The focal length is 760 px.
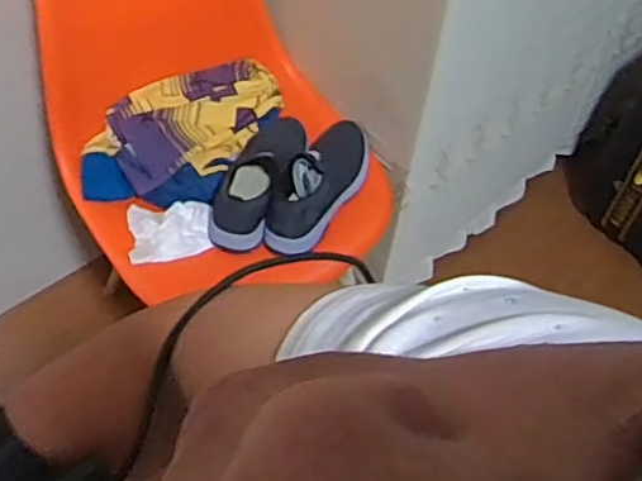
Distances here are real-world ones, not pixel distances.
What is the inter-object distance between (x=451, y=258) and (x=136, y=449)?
1.356m

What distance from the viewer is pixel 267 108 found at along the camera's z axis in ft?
4.290

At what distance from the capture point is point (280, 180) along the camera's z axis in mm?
1192

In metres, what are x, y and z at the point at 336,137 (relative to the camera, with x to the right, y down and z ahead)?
(0.025, -0.171, 1.268)

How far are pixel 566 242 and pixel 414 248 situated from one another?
511 mm

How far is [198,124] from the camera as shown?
1.252m

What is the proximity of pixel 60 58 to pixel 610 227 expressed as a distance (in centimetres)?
116.9

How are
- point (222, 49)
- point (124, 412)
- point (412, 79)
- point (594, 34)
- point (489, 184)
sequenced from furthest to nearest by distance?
point (489, 184)
point (594, 34)
point (222, 49)
point (412, 79)
point (124, 412)

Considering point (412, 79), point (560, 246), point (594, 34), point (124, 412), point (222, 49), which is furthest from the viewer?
point (560, 246)

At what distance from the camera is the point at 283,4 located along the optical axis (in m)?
1.285

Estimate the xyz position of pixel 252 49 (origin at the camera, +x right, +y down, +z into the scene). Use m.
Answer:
(-0.116, -0.324, 1.304)

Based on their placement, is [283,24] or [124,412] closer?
[124,412]

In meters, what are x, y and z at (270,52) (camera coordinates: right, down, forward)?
(-0.087, -0.323, 1.314)

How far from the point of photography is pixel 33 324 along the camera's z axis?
1620mm

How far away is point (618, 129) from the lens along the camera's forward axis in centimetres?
174.0

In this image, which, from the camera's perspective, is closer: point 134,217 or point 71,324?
point 134,217

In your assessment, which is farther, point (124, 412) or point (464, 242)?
point (464, 242)

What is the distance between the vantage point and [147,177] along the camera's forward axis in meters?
1.182

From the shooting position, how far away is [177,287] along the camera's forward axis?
113.8 cm

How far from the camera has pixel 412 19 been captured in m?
1.083

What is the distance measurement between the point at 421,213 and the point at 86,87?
0.626m

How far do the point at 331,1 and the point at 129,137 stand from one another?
0.382 metres

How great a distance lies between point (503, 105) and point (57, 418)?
1136 millimetres
